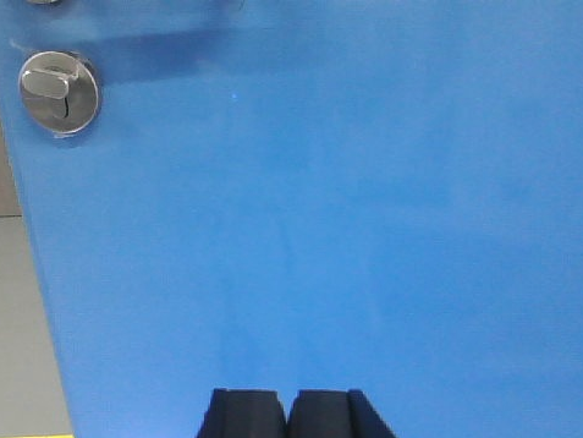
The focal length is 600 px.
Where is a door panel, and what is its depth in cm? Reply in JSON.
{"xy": [410, 220], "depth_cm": 43.6}
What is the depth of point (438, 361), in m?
0.49
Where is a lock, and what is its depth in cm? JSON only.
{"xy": [59, 93], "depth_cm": 38.8}
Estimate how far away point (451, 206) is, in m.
0.43
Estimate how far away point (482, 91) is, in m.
0.40
